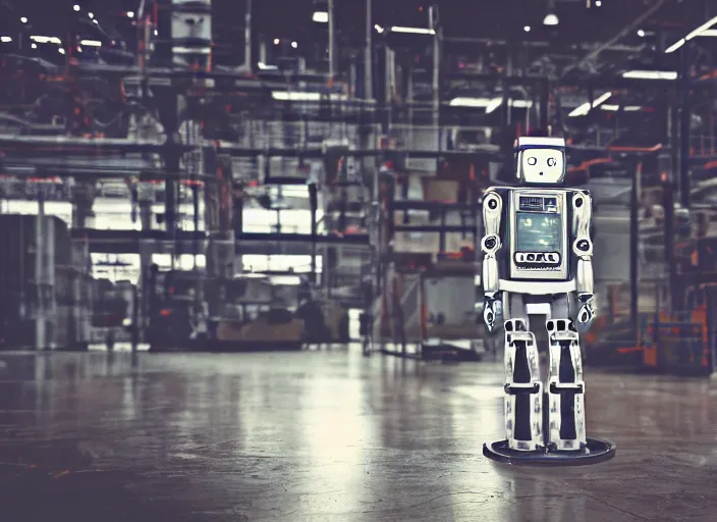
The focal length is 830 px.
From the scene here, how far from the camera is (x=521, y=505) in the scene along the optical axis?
424cm

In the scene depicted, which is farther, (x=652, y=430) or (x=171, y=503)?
(x=652, y=430)

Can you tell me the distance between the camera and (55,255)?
58.4 ft

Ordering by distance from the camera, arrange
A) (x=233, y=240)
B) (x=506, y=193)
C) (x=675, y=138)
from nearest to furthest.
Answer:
(x=506, y=193), (x=675, y=138), (x=233, y=240)

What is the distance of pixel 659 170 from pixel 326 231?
7.15 metres

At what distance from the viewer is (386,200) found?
17.6 metres

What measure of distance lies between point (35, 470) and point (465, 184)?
13.8m

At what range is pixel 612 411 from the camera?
8227mm

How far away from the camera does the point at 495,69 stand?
60.0 ft

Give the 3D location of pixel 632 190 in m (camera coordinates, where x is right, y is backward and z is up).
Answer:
(4.70, -14.12, 1.21)

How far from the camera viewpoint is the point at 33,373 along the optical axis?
12.2 m

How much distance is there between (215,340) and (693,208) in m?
9.96

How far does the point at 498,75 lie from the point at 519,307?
1301cm

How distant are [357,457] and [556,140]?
2.60m

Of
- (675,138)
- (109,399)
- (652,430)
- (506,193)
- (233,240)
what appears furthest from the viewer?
(233,240)

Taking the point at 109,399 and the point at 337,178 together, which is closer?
the point at 109,399

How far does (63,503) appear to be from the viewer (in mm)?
4273

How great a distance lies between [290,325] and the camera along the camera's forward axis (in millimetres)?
18203

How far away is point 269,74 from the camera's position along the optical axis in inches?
684

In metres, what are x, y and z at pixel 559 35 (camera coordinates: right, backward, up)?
(4.01, -16.44, 4.49)

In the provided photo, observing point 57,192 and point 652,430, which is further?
point 57,192

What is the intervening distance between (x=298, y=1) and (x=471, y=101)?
4.50m

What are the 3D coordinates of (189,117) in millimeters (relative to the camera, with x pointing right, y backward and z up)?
(-3571, -17484, 3031)
